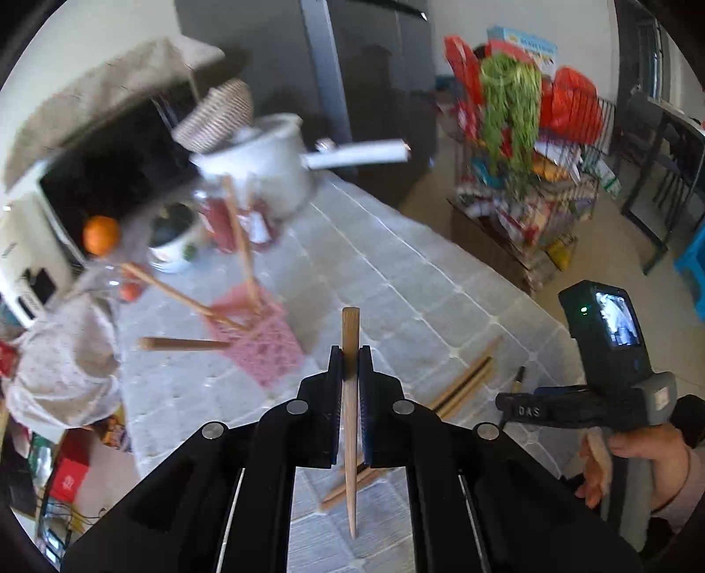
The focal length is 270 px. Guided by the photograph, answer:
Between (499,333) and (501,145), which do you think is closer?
(499,333)

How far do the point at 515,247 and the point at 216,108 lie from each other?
0.666 metres

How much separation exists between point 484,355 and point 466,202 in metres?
0.459

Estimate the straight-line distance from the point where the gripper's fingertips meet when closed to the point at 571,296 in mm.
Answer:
160

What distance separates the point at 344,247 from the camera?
1.485ft

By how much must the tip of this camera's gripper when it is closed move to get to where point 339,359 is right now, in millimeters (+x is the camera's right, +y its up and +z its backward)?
(-5, 5, 18)

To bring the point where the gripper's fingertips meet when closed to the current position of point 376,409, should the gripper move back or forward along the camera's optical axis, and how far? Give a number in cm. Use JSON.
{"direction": "back", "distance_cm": 5.2}

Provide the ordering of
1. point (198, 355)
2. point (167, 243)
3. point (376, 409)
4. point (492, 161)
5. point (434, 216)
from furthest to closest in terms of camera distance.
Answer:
1. point (434, 216)
2. point (167, 243)
3. point (492, 161)
4. point (198, 355)
5. point (376, 409)

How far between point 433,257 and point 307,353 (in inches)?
9.33

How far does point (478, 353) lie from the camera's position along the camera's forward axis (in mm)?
291

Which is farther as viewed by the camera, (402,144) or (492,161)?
(402,144)

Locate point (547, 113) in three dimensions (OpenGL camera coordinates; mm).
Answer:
(309, 276, -276)

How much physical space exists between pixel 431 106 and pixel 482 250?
856 mm

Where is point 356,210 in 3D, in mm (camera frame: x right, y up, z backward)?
(9, 152, -515)

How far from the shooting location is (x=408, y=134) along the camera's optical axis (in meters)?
0.894

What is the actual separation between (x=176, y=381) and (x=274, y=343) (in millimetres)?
200

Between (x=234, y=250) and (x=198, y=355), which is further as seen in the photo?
(x=234, y=250)

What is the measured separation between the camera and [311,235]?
489 millimetres

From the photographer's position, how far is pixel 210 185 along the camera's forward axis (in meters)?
0.405

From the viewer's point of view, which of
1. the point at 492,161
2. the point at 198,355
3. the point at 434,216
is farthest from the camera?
the point at 434,216

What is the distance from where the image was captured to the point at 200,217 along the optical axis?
18.43 inches

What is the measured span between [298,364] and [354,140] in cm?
56.3

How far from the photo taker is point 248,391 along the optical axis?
30.6 centimetres

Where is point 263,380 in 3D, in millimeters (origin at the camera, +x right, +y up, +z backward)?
(-104, -108, -293)

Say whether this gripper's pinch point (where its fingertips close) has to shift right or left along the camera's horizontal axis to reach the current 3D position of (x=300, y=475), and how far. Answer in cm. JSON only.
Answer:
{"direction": "left", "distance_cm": 5.4}

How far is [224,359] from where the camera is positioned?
343 mm

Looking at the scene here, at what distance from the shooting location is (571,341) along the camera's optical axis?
266 millimetres
